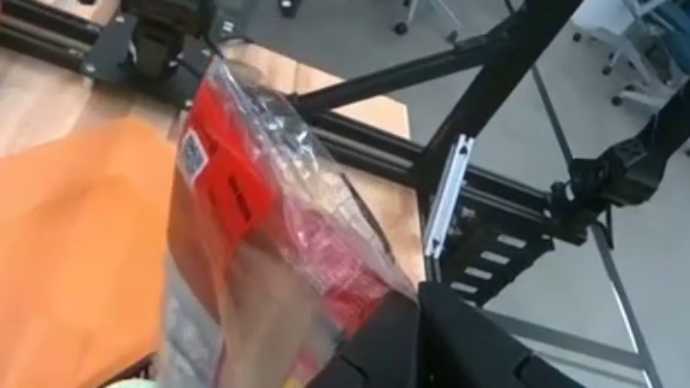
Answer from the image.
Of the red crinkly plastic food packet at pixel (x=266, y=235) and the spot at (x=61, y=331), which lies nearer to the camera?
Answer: red crinkly plastic food packet at pixel (x=266, y=235)
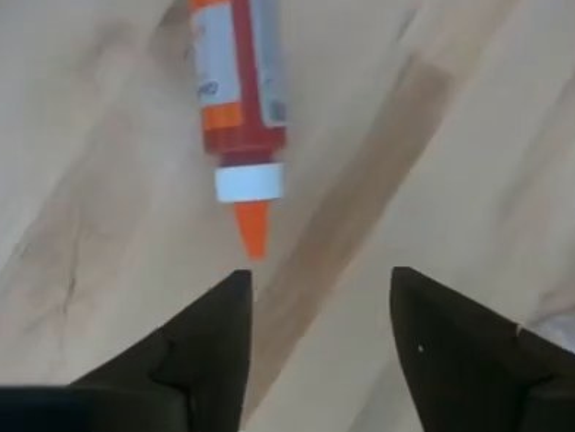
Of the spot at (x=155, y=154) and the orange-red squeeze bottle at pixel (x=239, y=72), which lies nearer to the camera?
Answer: orange-red squeeze bottle at pixel (x=239, y=72)
